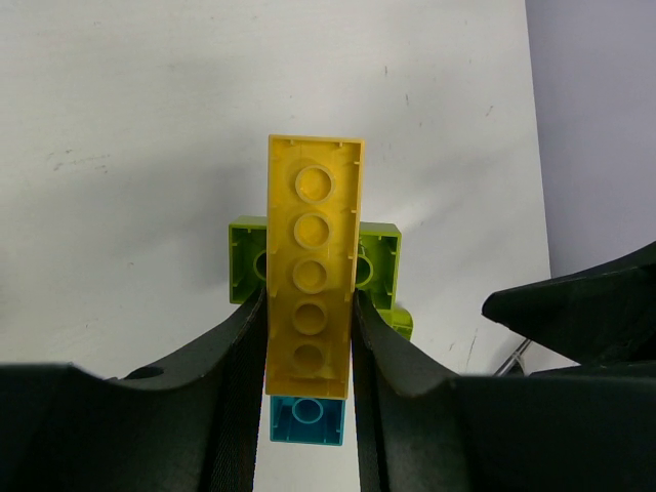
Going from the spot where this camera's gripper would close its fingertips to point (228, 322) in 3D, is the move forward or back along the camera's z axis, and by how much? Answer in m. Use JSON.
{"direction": "back", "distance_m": 0.041}

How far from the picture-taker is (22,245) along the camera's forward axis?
0.669ft

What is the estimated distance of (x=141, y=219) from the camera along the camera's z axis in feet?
0.785

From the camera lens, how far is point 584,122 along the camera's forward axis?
540mm

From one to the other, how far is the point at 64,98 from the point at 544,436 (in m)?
0.255

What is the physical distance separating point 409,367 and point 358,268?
7.1cm

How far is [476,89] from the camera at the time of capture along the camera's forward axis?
44.4cm

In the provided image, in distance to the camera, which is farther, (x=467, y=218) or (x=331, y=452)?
(x=467, y=218)

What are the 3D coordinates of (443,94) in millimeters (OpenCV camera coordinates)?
(119, -157, 408)

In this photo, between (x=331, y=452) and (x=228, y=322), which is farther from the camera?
(x=331, y=452)

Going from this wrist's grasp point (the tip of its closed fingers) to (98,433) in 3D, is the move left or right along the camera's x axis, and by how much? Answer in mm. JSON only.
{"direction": "left", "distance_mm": 20}

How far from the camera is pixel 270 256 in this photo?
132 millimetres

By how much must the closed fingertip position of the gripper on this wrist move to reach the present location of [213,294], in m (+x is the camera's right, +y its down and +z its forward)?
(-0.070, 0.014, 0.123)

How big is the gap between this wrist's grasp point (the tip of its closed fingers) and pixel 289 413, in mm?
53

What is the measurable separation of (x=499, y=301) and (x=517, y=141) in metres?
0.397

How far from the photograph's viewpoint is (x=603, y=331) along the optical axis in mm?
182

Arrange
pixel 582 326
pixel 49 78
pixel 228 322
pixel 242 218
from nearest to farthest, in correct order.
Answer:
pixel 228 322
pixel 242 218
pixel 582 326
pixel 49 78

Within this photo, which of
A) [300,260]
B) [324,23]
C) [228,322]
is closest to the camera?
[228,322]

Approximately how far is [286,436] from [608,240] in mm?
605

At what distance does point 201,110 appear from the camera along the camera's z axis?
256mm

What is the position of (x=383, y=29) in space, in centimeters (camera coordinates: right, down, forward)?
(5.0, -19.2, 34.8)

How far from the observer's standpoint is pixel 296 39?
0.966ft

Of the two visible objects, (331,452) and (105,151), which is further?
(331,452)

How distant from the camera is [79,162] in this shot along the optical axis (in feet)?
0.711

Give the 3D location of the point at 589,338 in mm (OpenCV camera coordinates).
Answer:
(122, 42, 184)

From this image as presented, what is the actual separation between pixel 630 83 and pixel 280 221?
0.563 m
